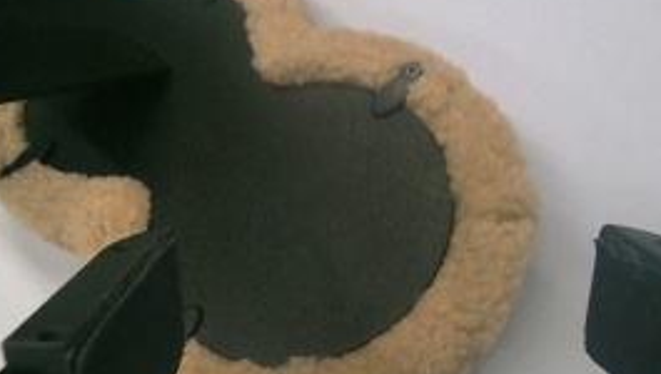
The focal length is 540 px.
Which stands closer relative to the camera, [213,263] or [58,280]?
[213,263]

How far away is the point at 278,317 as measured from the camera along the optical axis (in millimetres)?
140

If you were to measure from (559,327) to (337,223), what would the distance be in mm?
71

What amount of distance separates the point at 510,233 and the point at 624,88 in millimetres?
88

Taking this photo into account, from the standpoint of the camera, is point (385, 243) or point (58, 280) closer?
point (385, 243)

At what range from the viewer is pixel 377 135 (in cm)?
16.0

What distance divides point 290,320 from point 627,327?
0.081 m

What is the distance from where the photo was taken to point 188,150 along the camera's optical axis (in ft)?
0.571

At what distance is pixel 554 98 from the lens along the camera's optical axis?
0.190 metres

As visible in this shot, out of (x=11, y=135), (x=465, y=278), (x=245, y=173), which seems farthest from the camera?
(x=11, y=135)

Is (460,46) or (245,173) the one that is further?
(460,46)

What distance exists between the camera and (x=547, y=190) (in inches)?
6.86

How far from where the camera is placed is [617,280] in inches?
3.30

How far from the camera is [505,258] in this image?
13.3 cm

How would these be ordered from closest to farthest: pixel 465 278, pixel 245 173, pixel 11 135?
pixel 465 278 < pixel 245 173 < pixel 11 135

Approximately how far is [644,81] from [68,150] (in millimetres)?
198

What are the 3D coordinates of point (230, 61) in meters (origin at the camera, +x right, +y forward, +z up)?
(-0.034, 0.188, 0.043)

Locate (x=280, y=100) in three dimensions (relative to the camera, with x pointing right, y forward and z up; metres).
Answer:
(-0.016, 0.175, 0.027)

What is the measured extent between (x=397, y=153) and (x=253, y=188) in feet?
0.143

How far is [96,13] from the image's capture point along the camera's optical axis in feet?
0.714

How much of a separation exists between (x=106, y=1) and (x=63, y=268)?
10.6 centimetres

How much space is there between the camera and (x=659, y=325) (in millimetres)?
75

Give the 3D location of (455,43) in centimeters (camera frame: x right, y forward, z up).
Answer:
(4.8, 21.0, 5.4)
